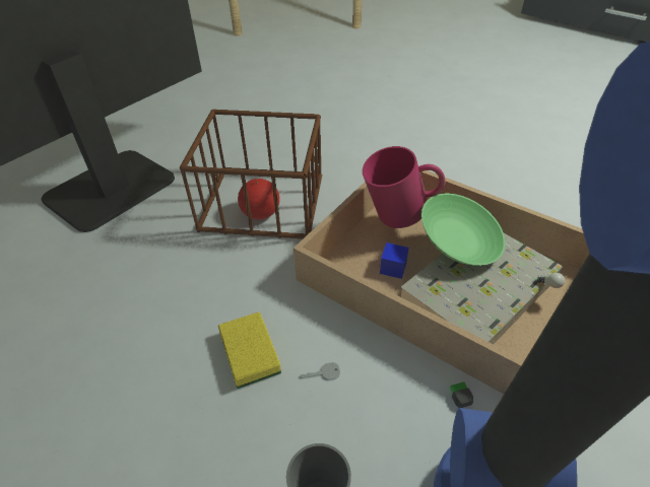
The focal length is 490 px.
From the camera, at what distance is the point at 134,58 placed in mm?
916

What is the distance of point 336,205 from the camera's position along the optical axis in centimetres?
95.9

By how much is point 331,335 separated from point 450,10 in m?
1.387

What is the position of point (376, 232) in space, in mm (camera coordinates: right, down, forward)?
(93, -19, 898)

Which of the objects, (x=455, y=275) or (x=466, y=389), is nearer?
(x=466, y=389)

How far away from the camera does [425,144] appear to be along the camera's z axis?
1105 millimetres

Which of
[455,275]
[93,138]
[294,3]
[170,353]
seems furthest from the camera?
[294,3]

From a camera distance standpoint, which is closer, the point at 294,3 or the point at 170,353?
the point at 170,353

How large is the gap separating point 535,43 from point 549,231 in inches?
36.21

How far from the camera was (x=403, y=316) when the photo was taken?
27.66 inches

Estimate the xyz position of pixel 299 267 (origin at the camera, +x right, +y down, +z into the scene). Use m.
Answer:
(-0.042, 0.038, 0.794)

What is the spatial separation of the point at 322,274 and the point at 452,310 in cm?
20.2

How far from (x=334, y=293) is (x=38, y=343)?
452 millimetres

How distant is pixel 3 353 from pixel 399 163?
26.71 inches

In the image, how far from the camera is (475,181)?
100.7cm

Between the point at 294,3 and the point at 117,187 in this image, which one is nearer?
the point at 117,187

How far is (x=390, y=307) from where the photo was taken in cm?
71.0

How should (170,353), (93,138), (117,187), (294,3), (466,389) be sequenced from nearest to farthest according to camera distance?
(466,389)
(170,353)
(93,138)
(117,187)
(294,3)

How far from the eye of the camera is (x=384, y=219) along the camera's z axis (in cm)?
84.2

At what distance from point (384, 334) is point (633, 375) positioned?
19.07 inches

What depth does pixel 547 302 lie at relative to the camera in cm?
77.7

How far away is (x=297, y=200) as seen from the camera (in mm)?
972

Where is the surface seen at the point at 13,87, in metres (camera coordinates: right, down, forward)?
(-0.490, -0.245, 0.778)
